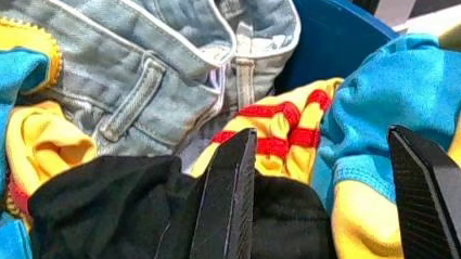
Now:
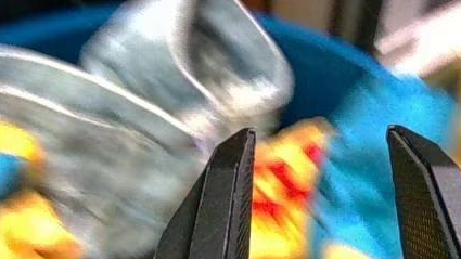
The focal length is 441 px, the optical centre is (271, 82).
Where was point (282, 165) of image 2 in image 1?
[289, 107]
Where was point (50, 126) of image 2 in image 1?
[70, 33]
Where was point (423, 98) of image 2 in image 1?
[437, 49]
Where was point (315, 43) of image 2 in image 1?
out of view
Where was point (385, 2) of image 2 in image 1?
out of view
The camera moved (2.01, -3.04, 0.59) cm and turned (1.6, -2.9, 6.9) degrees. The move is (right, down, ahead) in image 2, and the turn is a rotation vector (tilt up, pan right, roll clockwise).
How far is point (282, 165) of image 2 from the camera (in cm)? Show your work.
In image 1: (289, 107)
Lens distortion: small
With the camera's turn undone = (289, 107) rotated by (-1.6, 2.9, -6.9) degrees = (315, 116)
Disparity in y = 116 - 165 = -49 px
Pixels from centre = 116 - 82 = 34 px
Depth = (focal length * move down - pixels from centre * move ahead) / disparity = (441 * (-3.04) - 34 * 0.59) / (-49) = (-1340.64 - 20.06) / (-49) = -1360.7 / (-49) = 27.8 cm
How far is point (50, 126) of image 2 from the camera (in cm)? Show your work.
In image 1: (70, 33)
Lens distortion: small
With the camera's turn undone = (70, 33) rotated by (-1.6, 2.9, -6.9) degrees = (93, 69)
Disparity in y = 69 - 126 = -57 px
Pixels from centre = 69 - 82 = -13 px
Depth = (focal length * move down - pixels from centre * move ahead) / disparity = (441 * (-3.04) - (-13) * 0.59) / (-57) = (-1340.64 - (-7.67)) / (-57) = -1332.97 / (-57) = 23.4 cm
